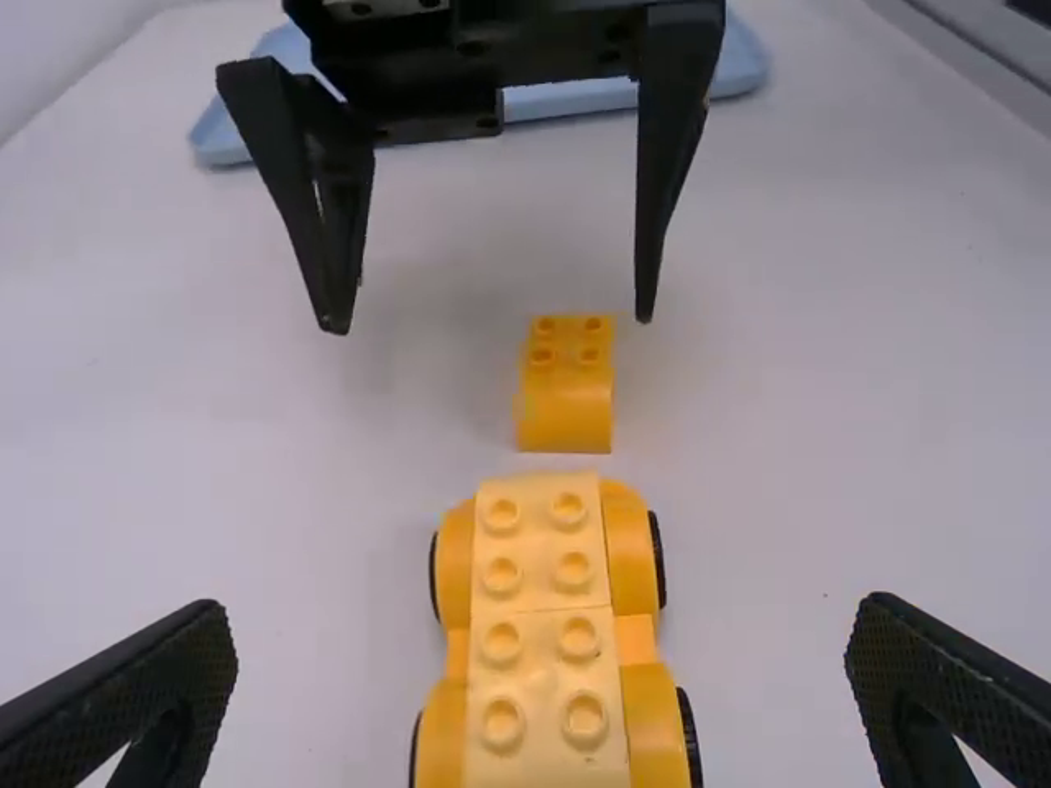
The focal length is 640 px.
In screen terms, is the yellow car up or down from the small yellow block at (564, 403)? down
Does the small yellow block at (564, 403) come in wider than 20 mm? yes
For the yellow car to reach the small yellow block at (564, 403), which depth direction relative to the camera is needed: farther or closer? farther
